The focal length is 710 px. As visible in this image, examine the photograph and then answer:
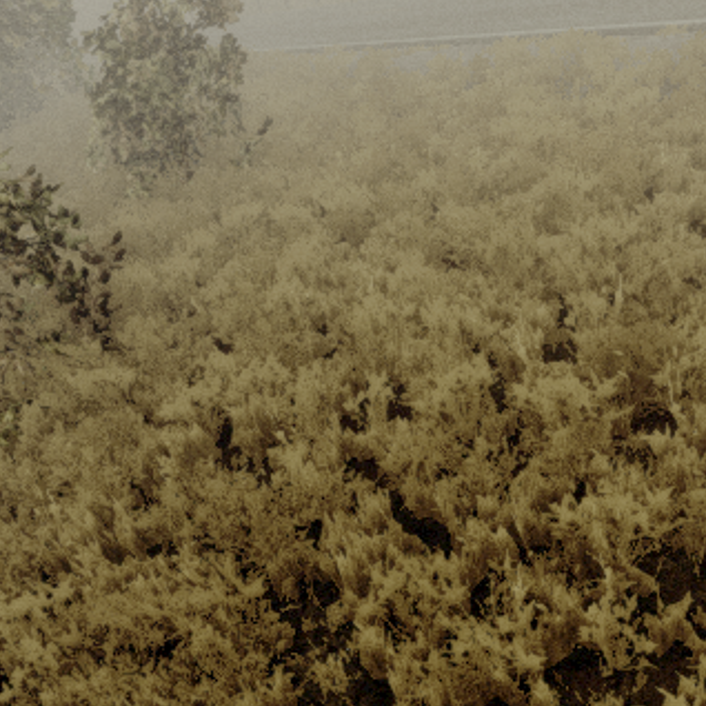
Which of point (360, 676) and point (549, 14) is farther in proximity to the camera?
point (549, 14)

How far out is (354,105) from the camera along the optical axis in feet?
48.3

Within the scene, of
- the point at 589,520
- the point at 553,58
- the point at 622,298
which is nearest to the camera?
the point at 589,520

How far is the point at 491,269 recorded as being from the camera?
288 inches

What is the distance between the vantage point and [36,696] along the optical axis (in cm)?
426

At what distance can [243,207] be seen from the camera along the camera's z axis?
952 centimetres

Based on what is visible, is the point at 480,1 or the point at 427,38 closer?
the point at 427,38

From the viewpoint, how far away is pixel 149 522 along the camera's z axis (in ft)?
16.4

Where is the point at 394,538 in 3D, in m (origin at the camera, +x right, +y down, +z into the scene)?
(0.26, 1.12, 4.22)

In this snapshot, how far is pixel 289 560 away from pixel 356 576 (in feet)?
1.67

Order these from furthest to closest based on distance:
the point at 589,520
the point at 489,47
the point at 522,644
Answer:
the point at 489,47 → the point at 589,520 → the point at 522,644

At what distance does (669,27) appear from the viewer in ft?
43.3

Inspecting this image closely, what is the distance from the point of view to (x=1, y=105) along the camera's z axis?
24.6 metres

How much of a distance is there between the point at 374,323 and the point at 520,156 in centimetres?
411

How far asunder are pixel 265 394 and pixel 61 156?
12.2 metres

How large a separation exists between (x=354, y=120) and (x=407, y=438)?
8.63 meters

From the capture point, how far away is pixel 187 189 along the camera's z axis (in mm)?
11852

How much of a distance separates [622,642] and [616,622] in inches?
6.8

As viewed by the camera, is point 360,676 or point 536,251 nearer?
point 360,676

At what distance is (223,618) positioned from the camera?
12.1 ft

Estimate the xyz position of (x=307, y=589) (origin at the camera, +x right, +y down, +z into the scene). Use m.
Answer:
(-0.27, 1.47, 4.34)

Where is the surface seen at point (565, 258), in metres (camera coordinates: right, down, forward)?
(1.81, -0.79, 5.95)

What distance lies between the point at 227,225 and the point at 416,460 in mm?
6092
